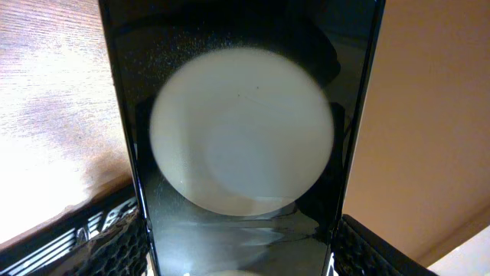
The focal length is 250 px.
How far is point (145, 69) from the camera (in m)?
0.070
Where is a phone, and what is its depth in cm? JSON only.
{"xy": [240, 72], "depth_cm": 7.0}
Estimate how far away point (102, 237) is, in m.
0.071
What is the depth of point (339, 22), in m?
0.065
